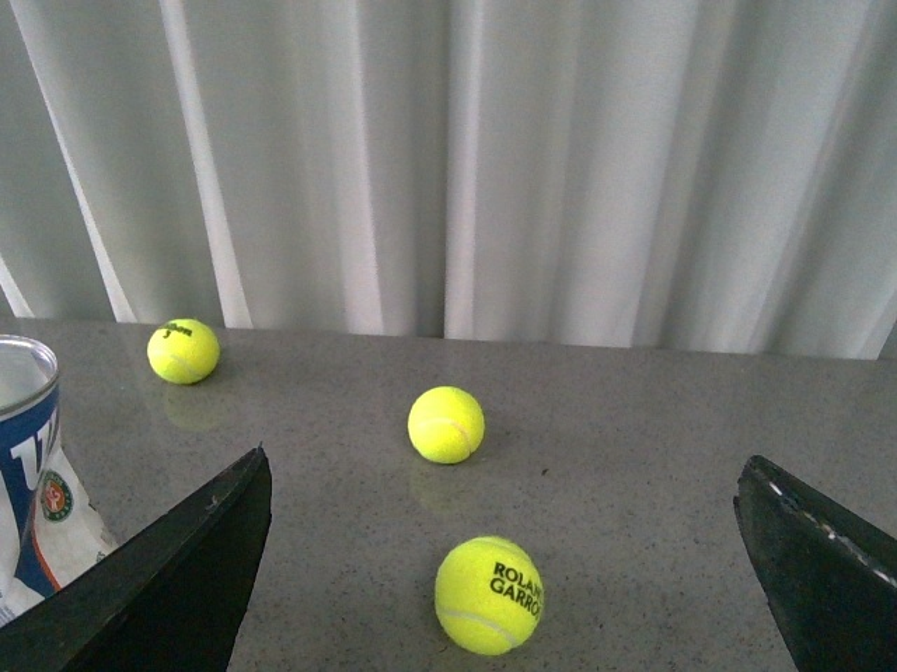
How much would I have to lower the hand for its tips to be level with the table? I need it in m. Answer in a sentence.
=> The tool tip's height over the table is 0.275 m.
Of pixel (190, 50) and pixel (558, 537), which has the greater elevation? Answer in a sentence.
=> The one that's higher is pixel (190, 50).
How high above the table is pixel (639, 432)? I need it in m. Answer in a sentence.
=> Measured up from the table, pixel (639, 432) is at 0.000 m.
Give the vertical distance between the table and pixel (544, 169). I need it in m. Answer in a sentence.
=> Measured up from the table, pixel (544, 169) is at 0.205 m.
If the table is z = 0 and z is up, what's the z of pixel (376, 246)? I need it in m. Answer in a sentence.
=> Measured up from the table, pixel (376, 246) is at 0.122 m.
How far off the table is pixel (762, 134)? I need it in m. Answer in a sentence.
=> Measured up from the table, pixel (762, 134) is at 0.253 m.
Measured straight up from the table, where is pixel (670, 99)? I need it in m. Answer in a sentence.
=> Relative to the table, the height of pixel (670, 99) is 0.285 m.
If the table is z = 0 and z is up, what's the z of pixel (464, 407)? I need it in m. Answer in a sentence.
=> Relative to the table, the height of pixel (464, 407) is 0.057 m.
